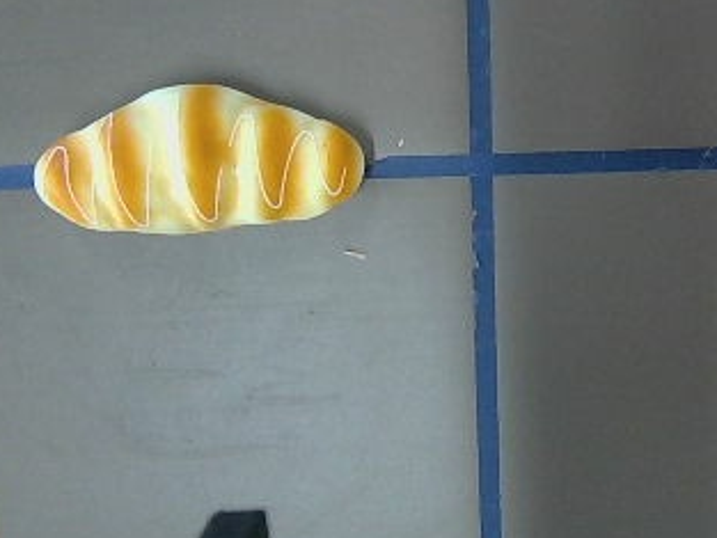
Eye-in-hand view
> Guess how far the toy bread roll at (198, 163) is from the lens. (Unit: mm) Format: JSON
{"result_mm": 457}
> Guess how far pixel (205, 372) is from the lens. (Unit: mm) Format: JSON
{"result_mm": 499}
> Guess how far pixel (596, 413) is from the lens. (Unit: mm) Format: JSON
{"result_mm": 479}
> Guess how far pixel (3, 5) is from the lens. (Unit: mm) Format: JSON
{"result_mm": 479}
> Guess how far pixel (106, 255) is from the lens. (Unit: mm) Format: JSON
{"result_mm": 494}
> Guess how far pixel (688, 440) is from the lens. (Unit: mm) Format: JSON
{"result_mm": 477}
